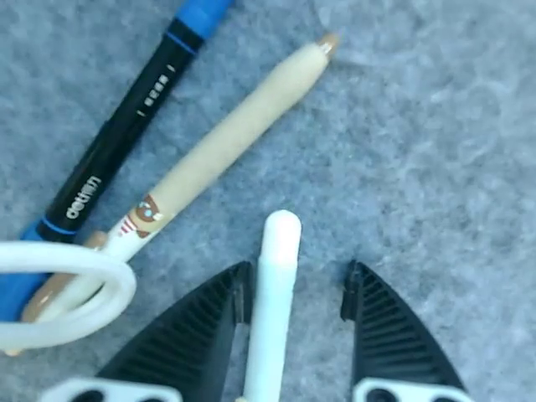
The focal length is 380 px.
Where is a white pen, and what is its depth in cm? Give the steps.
Pixel: (280, 250)
Opposite edges: (253, 304), (291, 308)
Size in the image = √((291 - 253)² + (308 - 304)²) = 38 px
Physical size ≈ 1.2 cm
Depth = focal length · physical size / size in the image = 380 · 1.2 / 38 = 12.0 cm
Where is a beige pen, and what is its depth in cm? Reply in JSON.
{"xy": [67, 289], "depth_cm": 11.8}
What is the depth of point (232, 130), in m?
0.11
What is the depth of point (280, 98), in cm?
10.4
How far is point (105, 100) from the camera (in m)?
0.11
